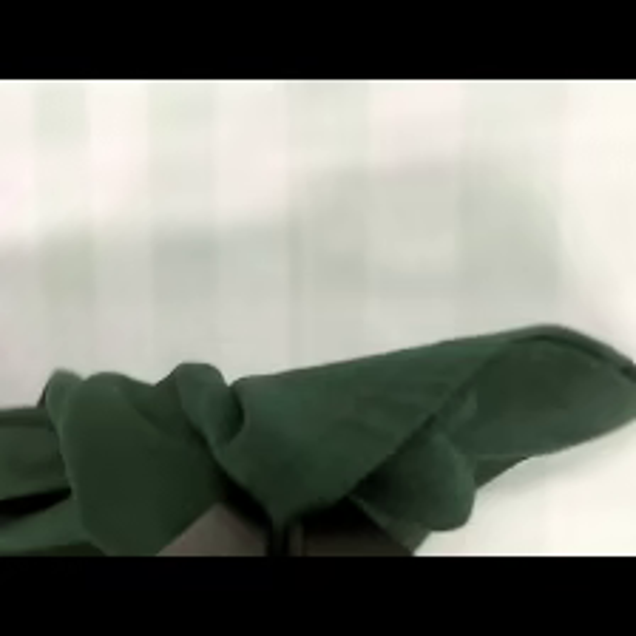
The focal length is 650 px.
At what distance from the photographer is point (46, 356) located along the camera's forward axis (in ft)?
1.292

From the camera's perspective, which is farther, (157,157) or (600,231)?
(157,157)

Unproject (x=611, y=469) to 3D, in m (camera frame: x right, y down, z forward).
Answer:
(0.132, 0.046, 0.258)

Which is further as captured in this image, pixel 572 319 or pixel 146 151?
pixel 146 151

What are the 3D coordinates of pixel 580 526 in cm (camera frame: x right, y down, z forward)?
(12.3, 7.0, 26.5)

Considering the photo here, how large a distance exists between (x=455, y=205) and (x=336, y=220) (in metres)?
0.054

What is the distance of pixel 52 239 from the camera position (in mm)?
379

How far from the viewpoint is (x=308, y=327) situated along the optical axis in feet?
1.021

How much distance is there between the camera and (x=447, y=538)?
289 mm

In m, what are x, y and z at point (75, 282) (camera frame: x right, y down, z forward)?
(-0.116, -0.041, 0.375)

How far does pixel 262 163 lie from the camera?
31.2 centimetres

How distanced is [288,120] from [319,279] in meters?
0.075

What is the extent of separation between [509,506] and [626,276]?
0.104 meters

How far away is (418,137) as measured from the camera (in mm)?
278

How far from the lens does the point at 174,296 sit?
345mm

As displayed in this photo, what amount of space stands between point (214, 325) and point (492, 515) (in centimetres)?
16.1

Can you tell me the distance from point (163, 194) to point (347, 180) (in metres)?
0.102

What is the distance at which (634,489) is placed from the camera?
0.836ft

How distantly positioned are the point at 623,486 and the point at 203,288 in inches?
8.26

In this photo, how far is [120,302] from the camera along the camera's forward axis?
36.2cm
